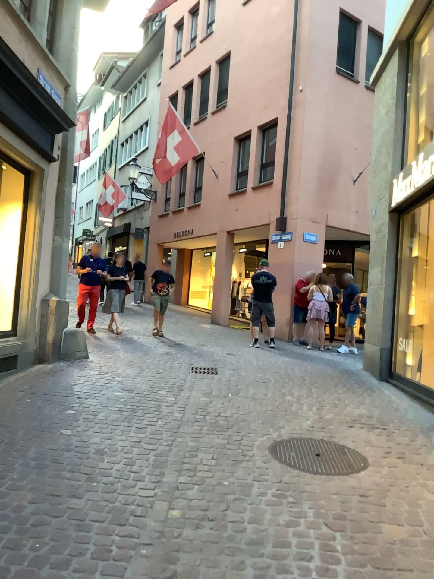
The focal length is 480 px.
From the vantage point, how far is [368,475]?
3.24 meters

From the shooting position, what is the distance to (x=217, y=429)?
13.1ft

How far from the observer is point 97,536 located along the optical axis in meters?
2.30

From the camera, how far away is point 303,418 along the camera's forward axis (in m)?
4.47

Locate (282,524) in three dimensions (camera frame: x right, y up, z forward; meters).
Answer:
(0.35, -1.26, 2.50)

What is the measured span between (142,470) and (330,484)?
1204 mm

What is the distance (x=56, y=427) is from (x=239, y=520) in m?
1.79

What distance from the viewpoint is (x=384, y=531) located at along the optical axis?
248 centimetres

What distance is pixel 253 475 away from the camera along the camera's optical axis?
3127 millimetres

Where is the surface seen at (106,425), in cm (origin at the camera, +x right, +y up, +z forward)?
(-89, -115, 388)

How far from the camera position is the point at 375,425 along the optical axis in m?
4.38

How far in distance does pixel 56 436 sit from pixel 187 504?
1.32 metres

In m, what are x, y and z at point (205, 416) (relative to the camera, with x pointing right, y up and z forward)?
(-0.10, -1.21, 4.36)

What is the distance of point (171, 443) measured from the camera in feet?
11.9

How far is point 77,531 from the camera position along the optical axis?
2.31 m
